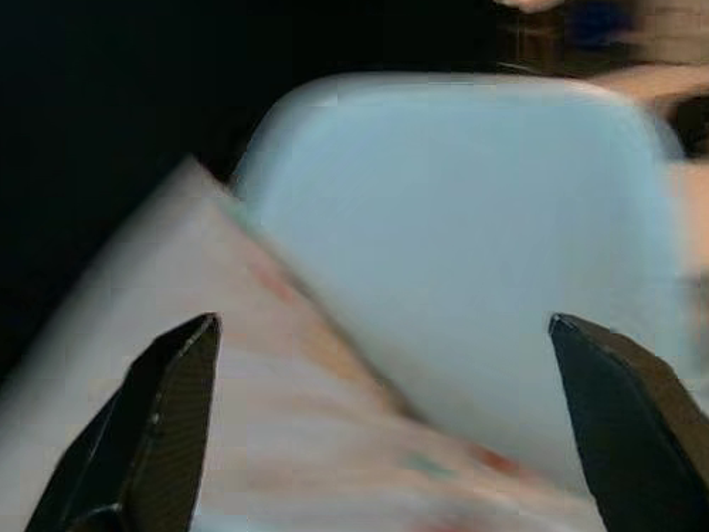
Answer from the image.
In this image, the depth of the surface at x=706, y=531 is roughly 6.9 centimetres.
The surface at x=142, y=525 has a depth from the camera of 7.0 centimetres.
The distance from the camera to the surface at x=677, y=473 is 7.3 centimetres.
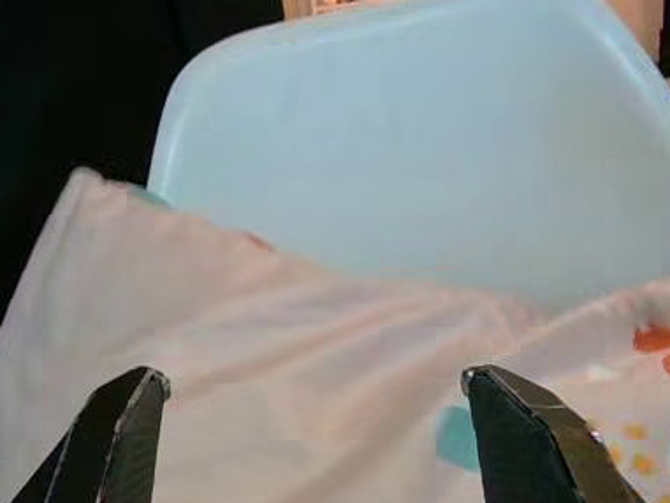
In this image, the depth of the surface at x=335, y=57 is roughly 49.9 centimetres.
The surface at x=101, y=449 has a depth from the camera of 8.2 centimetres.
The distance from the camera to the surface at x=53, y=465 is 8.2 centimetres.
